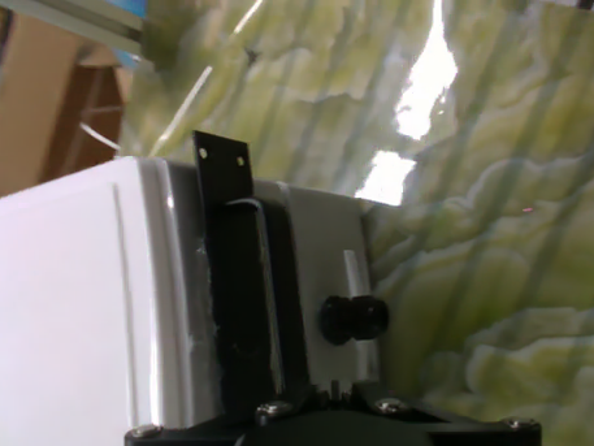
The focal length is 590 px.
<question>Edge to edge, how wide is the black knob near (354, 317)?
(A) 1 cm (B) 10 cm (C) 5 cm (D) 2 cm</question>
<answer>D</answer>
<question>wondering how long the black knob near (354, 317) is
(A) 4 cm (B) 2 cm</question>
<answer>A</answer>
